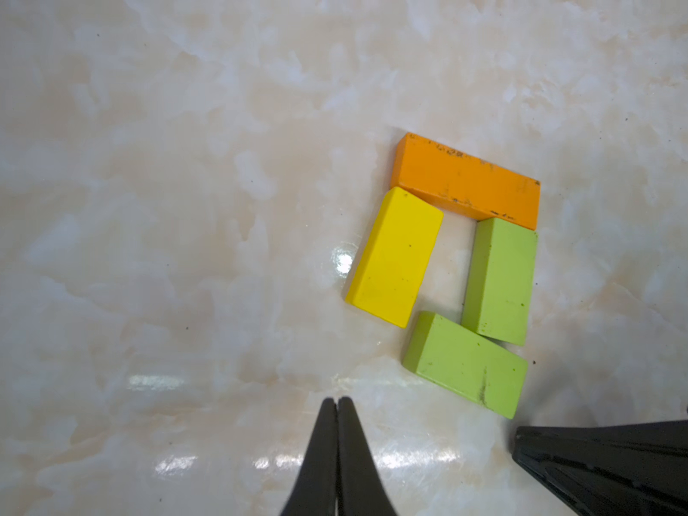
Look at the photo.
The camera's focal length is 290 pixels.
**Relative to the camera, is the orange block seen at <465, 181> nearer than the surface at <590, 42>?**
Yes.

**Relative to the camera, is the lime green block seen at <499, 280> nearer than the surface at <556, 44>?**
Yes.

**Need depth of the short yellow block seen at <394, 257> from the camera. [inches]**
Close to 5.6 in.

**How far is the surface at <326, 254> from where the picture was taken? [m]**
It's roughly 0.148 m from the lens.

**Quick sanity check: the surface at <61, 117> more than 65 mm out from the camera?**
Yes.

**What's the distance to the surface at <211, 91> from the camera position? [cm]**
14.1 cm.

